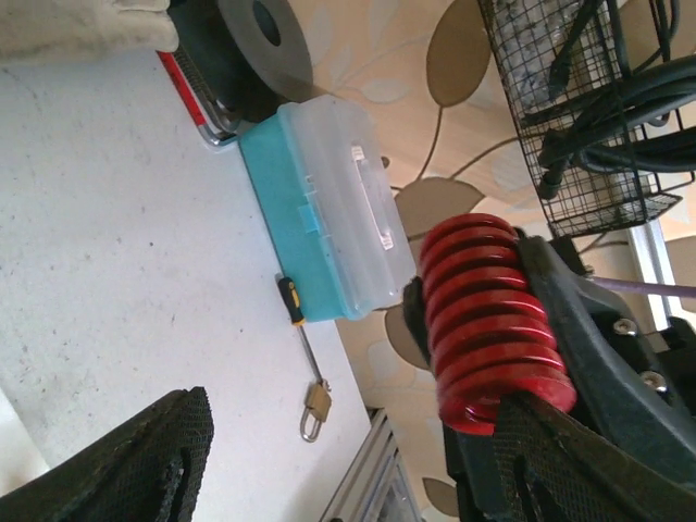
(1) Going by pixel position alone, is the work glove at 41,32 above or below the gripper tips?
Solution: Above.
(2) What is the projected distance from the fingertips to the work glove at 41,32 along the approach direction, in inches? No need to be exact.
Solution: About 10 in.
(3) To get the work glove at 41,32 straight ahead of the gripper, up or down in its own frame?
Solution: Up.
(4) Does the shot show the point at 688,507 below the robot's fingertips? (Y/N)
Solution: Y.
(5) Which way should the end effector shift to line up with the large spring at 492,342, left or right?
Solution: Right.
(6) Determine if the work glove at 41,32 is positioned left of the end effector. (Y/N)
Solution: Y.
